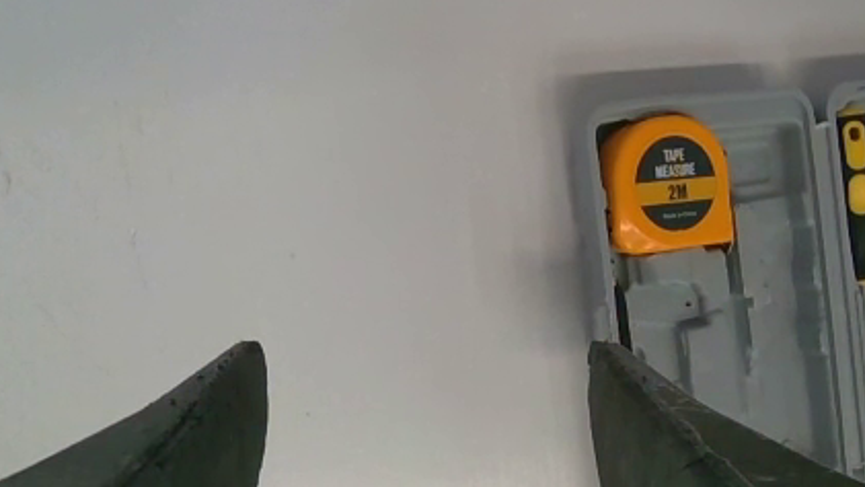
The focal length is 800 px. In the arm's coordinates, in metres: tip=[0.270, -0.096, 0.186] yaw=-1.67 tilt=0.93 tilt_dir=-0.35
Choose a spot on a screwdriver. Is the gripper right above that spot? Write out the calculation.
Screwdriver: pixel (863, 153)
Where the gripper would land: (291, 316)
Offset right in the picture ≈ 0.262 m
Offset up in the picture ≈ 0.070 m
Picture right, in the arm's axes = (cos(yaw), sin(yaw)) = (cos(-1.67), sin(-1.67)) = (-0.099, -0.995)
Picture up, in the arm's axes = (-sin(yaw), cos(yaw)) = (0.995, -0.099)
Move = offset right × picture right + offset up × picture up = 0.262 × (-0.099, -0.995) + 0.070 × (0.995, -0.099) = (0.044, -0.268) m
Goal = tip + move = (0.270, -0.096) + (0.044, -0.268) = (0.314, -0.364) m
Distance to move = √(0.044² + (-0.268)²) = 0.272 m
Lined up (within 0.02 m)? 0.272 ≥ 0.02, so no
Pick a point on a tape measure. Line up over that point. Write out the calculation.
Tape measure: pixel (662, 163)
Where the gripper would land: (291, 316)
Offset right in the picture ≈ 0.153 m
Offset up in the picture ≈ 0.061 m
Picture right, in the arm's axes = (cos(yaw), sin(yaw)) = (cos(-1.67), sin(-1.67)) = (-0.099, -0.995)
Picture up, in the arm's axes = (-sin(yaw), cos(yaw)) = (0.995, -0.099)
Move = offset right × picture right + offset up × picture up = 0.153 × (-0.099, -0.995) + 0.061 × (0.995, -0.099) = (0.046, -0.158) m
Goal = tip + move = (0.270, -0.096) + (0.046, -0.158) = (0.316, -0.254) m
Distance to move = √(0.046² + (-0.158)²) = 0.165 m
Lined up before moving (within 0.02 m)? 0.165 ≥ 0.02, so no
